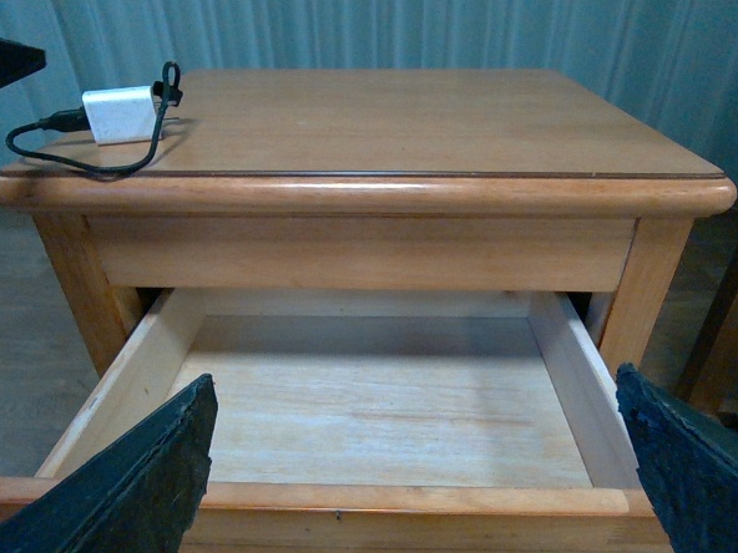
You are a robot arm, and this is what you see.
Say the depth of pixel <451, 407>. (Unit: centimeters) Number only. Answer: 40.4
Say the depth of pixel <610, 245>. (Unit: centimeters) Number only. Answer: 33.8
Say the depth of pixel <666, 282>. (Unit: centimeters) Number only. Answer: 35.4
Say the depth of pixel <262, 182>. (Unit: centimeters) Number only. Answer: 31.3
